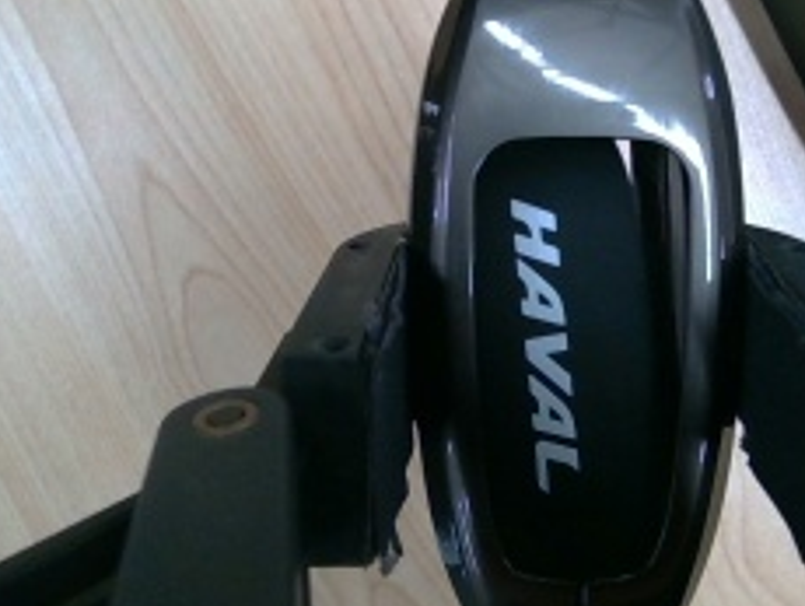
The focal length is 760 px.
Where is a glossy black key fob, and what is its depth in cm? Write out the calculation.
Position in the image: (572, 278)
Edges: (411, 288), (729, 288)
Apparent size = 729 - 411 = 318 px
True size ≈ 3.4 cm
Depth = focal length * true size / apparent size = 760 * 3.4 / 318 = 8.1 cm
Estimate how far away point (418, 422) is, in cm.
8.9
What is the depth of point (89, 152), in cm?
20.3
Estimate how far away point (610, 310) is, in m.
0.08
